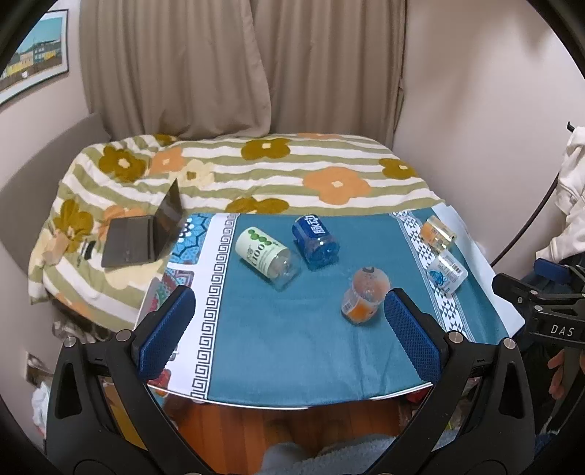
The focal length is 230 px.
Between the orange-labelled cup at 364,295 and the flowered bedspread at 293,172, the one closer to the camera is the orange-labelled cup.
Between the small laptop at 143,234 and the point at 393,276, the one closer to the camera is the point at 393,276.
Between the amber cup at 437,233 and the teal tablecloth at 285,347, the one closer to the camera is the teal tablecloth.
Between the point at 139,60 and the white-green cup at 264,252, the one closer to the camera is the white-green cup at 264,252.
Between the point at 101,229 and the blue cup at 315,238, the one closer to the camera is the blue cup at 315,238.
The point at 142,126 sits 120.2 cm from the camera.
